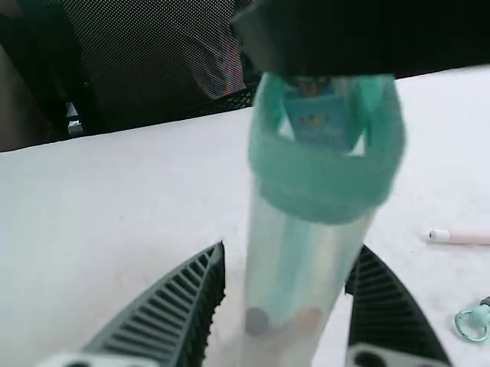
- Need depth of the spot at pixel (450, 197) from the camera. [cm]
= 35.1
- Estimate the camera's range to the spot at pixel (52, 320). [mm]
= 270
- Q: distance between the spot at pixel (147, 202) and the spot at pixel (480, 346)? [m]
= 0.311
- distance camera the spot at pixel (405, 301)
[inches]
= 3.5
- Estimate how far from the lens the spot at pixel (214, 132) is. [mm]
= 471
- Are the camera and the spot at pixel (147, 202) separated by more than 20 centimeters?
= Yes
